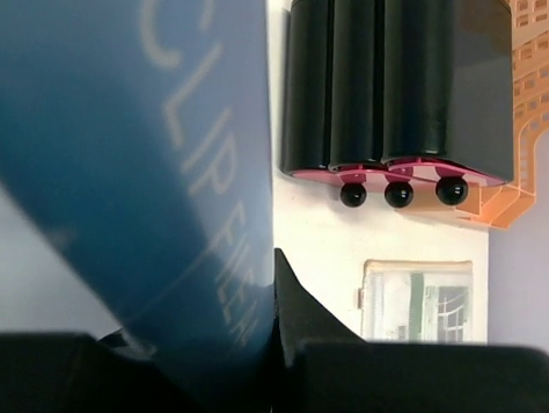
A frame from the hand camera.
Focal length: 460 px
Q: Order the spot at [361, 12] and the spot at [35, 292] by distance to the camera: which is closest? Use a full sentence.
A: Of the spot at [361, 12] and the spot at [35, 292], the camera is closer to the spot at [35, 292].
Q: How much more distant than the spot at [412, 50] is the spot at [308, 86] in cm? Use a full sentence.
A: The distance from the camera to the spot at [308, 86] minus the distance to the spot at [412, 50] comes out to 8.2 centimetres.
Q: i need the depth for the spot at [294, 62]
[cm] Use a full sentence.
A: The depth of the spot at [294, 62] is 47.3 centimetres.
